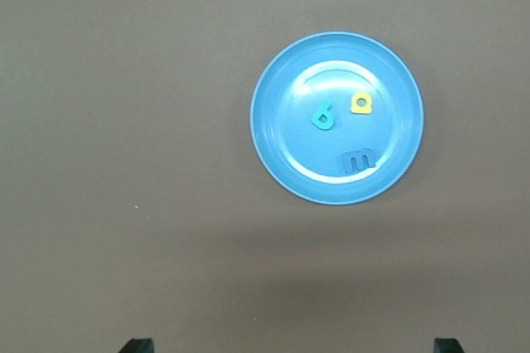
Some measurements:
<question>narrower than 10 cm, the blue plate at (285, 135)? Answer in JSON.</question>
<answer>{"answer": false}</answer>
